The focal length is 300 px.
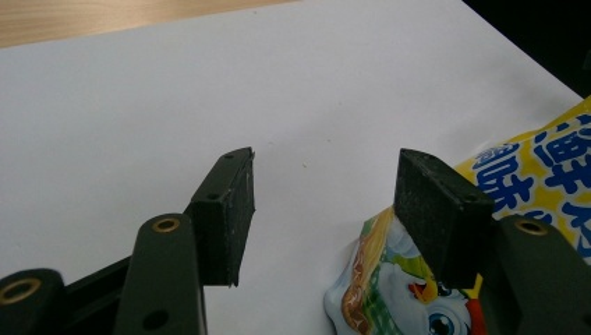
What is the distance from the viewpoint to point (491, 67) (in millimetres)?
446

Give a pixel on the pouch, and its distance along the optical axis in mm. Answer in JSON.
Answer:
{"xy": [537, 168], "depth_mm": 114}

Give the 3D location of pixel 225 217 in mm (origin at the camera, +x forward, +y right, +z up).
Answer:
(75, -17, -12)

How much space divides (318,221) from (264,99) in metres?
0.121

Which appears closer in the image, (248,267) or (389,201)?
(248,267)

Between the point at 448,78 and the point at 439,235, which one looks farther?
the point at 448,78

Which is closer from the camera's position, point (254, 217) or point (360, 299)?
point (360, 299)

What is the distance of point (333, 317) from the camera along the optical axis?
0.180m

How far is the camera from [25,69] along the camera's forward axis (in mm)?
219

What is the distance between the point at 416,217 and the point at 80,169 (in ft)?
0.665

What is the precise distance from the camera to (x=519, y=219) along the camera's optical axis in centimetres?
7.1

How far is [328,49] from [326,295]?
265mm

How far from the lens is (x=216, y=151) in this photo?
0.757 feet

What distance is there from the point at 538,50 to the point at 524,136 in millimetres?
768

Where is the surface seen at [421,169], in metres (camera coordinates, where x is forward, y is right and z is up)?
(0.088, 0.037, -0.001)

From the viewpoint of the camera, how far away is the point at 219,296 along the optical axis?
18.0 centimetres

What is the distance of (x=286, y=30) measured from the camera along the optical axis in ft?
1.119

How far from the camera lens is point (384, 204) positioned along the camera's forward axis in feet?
0.833
